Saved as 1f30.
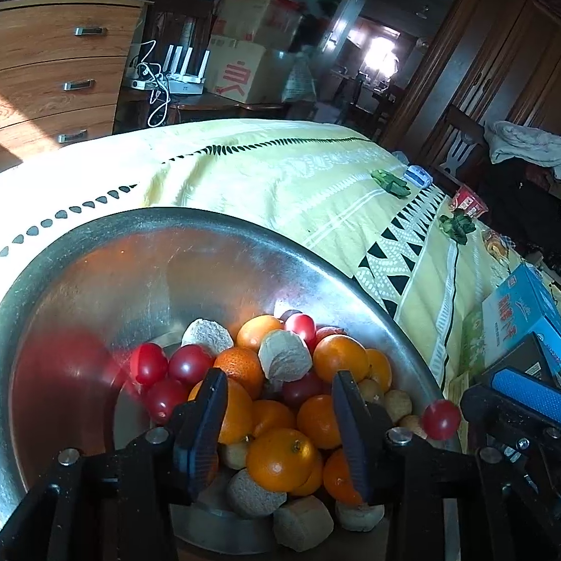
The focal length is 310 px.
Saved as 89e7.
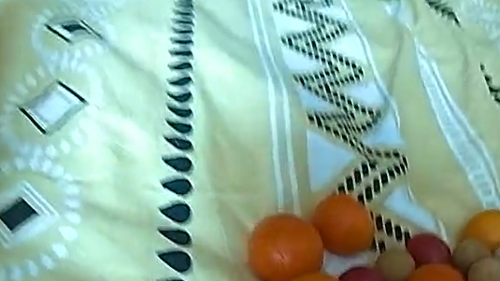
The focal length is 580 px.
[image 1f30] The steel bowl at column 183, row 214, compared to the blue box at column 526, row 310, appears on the left side in the image.
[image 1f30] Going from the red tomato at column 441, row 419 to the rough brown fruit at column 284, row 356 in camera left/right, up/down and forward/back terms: 9 cm to the left, 3 cm up and 4 cm forward.
